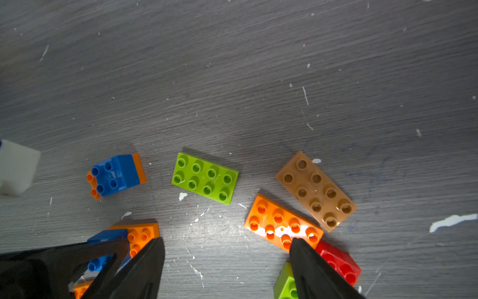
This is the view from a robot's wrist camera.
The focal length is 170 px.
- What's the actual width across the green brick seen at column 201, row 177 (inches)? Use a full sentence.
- From the image, the width of the green brick seen at column 201, row 177 is estimated at 1.2 inches.
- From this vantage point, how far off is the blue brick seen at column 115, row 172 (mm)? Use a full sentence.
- The z-distance from the camera to the blue brick seen at column 115, row 172 is 161 millimetres.
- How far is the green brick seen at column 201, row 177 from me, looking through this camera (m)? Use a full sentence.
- Relative to the camera, the green brick seen at column 201, row 177 sits at a depth of 0.162 metres.
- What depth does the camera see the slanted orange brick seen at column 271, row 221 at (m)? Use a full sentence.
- The slanted orange brick seen at column 271, row 221 sits 0.153 metres from the camera.
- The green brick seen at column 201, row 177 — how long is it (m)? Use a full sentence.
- The maximum extent of the green brick seen at column 201, row 177 is roughly 0.062 metres.
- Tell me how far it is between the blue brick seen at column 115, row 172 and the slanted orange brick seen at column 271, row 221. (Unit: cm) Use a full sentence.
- A straight line from the blue brick seen at column 115, row 172 to the slanted orange brick seen at column 271, row 221 would be 15.4 centimetres long.
